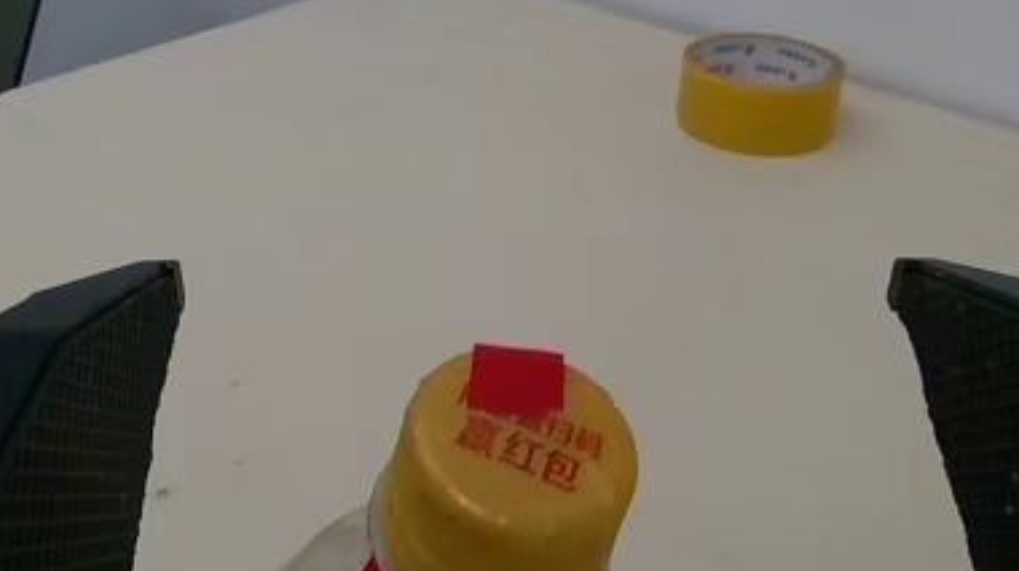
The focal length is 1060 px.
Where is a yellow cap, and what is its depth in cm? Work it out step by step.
Location: (505, 508)
Opposite edges: (394, 455), (617, 533)
Apparent size = sqrt((617 - 394)^2 + (533 - 455)^2) = 236 px
Physical size: about 2.7 cm
Depth = focal length * physical size / apparent size = 1060 * 2.7 / 236 = 12.1 cm
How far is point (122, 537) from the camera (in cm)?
8.5
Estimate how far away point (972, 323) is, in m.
0.091
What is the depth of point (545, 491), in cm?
11.7
